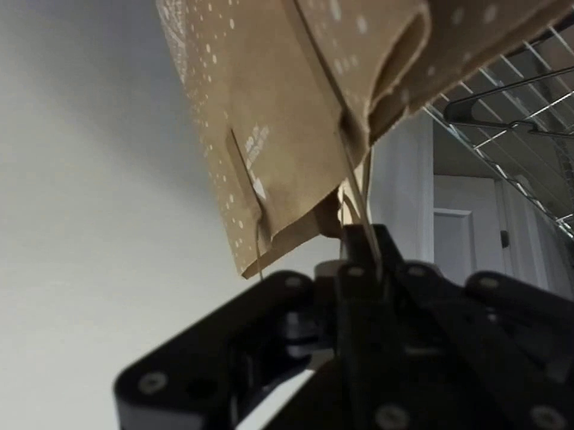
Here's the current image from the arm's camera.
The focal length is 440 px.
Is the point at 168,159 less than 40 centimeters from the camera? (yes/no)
No.
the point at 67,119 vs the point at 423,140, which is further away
The point at 423,140.
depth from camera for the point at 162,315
47.0 centimeters.
